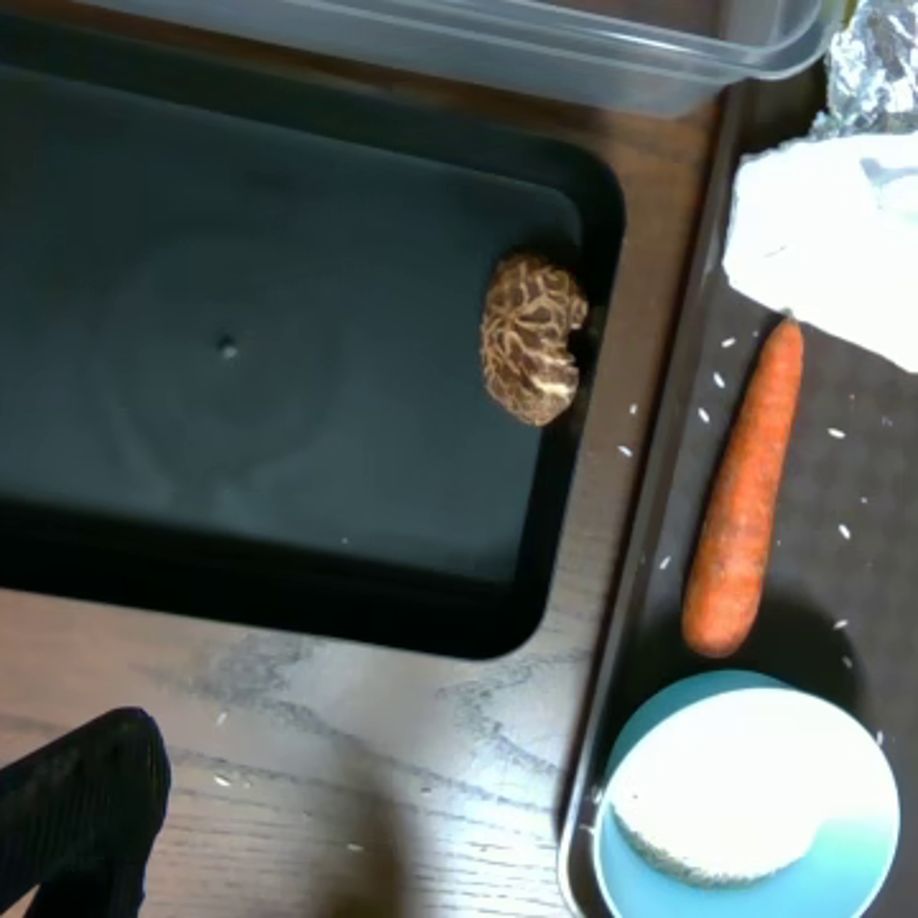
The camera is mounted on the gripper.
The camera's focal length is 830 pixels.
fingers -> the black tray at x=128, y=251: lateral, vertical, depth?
16.0 cm left; 0.7 cm up; 23.6 cm forward

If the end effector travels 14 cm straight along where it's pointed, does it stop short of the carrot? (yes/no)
yes

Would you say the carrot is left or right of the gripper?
right

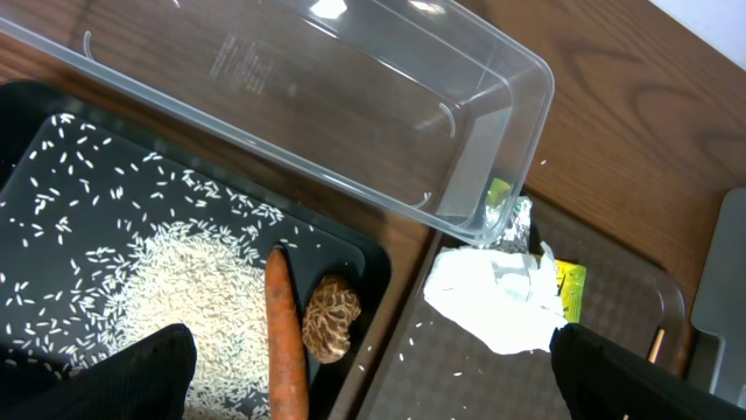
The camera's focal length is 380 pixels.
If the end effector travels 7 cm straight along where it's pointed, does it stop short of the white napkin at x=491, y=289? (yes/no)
yes

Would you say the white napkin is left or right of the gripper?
right

